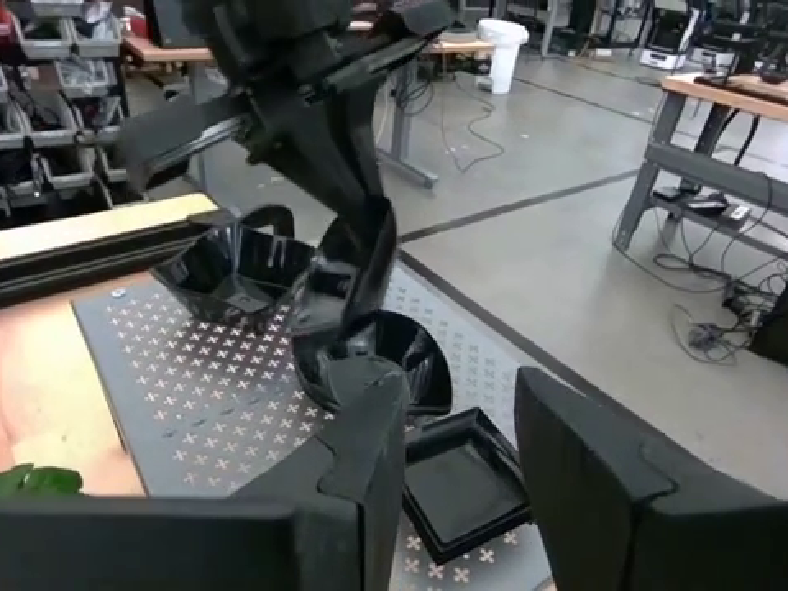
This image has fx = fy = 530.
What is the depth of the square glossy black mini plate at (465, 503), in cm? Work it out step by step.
Real size ≈ 6.4 cm
Edges: (432, 423), (490, 539)
Size in the image = √((490 − 432)² + (539 − 423)²) = 130 px
Distance from the camera = focal length × real size / size in the image = 530 × 6.4 / 130 = 26.1 cm
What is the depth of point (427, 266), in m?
2.368
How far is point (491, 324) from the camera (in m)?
2.055
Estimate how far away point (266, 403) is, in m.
0.305
